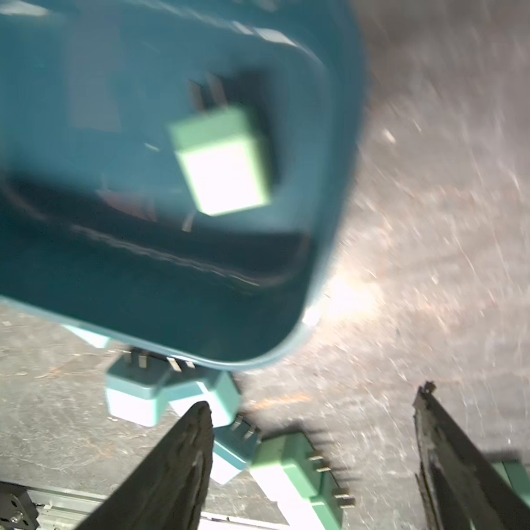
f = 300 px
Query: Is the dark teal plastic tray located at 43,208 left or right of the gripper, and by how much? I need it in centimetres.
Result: Left: 19.1 cm.
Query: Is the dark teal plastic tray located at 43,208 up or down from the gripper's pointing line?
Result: Up.
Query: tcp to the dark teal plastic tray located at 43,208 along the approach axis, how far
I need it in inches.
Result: ~5.5 in.
